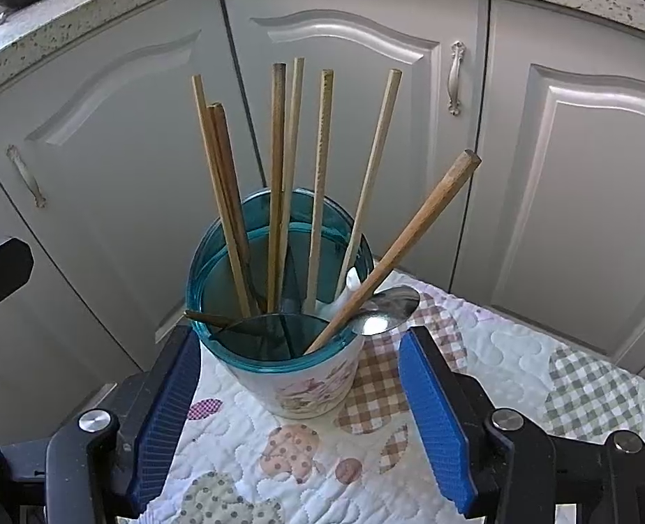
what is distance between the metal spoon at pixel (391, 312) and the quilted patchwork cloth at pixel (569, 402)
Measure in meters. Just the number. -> 0.210
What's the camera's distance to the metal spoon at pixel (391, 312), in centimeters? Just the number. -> 22.6
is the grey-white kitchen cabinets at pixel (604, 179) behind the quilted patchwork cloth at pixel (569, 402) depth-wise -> Yes.
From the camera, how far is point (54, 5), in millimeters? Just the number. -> 479
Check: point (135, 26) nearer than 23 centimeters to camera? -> No.
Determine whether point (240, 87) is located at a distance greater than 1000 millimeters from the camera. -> No.
